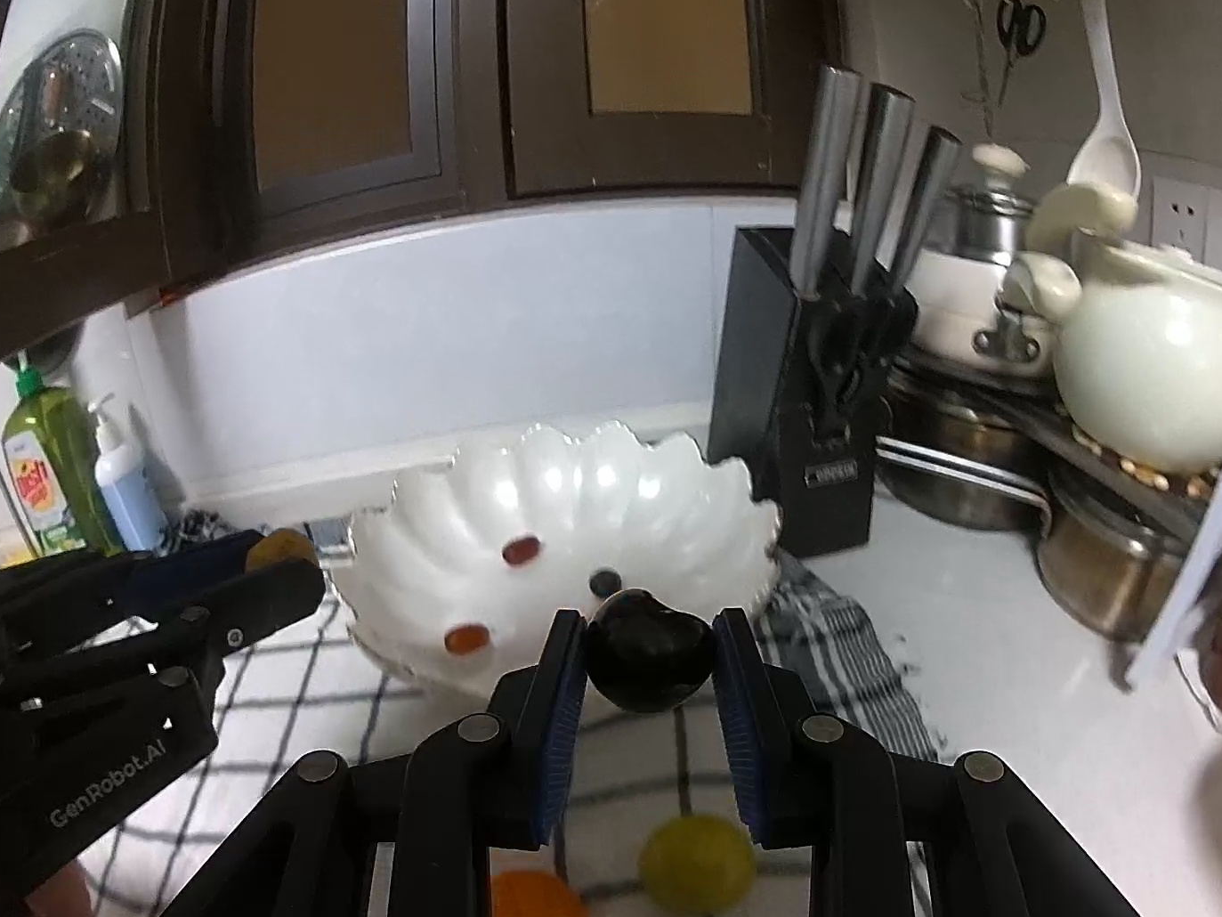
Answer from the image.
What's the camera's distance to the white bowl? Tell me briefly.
43.2 cm.

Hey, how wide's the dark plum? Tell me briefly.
Somewhere near 2.8 cm.

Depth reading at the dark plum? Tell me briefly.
Maybe 11.1 cm.

